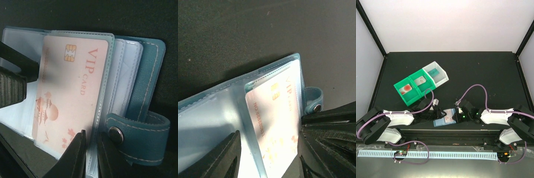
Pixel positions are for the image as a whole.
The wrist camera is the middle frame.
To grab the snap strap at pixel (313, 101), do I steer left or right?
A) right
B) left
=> A
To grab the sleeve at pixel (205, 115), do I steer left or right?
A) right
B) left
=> B
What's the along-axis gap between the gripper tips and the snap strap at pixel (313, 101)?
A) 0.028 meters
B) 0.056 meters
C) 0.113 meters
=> B
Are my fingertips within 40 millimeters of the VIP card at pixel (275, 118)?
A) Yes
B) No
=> A
